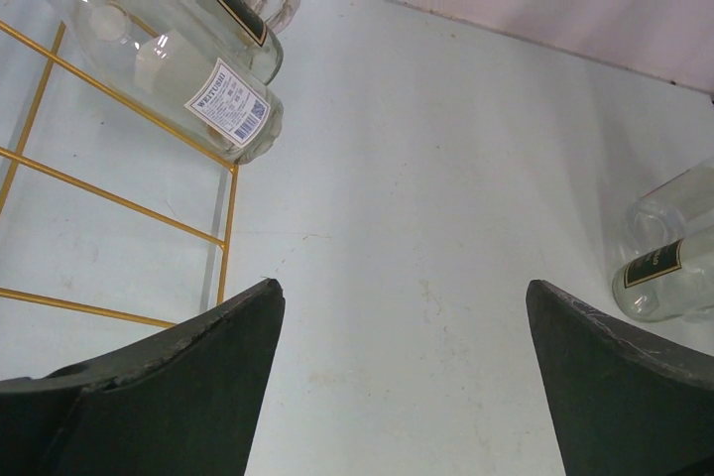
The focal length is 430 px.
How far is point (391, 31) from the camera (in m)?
0.606
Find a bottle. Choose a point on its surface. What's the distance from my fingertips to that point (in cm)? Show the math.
Where the fingertips would meet: at (400, 289), depth ≈ 14.9 cm
Bottle: at (152, 50), depth ≈ 32.4 cm
Forward = object depth - fingertip depth = 32.4 - 14.9 = 17.5 cm
Right of the fingertips ≈ -19.4 cm
Down from the fingertips ≈ -16.3 cm
Distance = √(forward² + right² + down²) = √(17.5² + (-19.4)² + (-16.3)²) = 30.8 cm
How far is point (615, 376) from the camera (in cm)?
8.6
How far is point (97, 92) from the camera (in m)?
0.435
